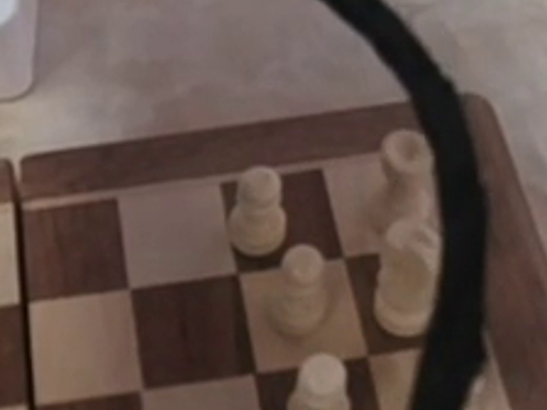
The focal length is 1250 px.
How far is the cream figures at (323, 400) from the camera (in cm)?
30.7
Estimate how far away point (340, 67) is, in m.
0.415
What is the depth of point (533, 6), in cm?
42.6
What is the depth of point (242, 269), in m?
0.339
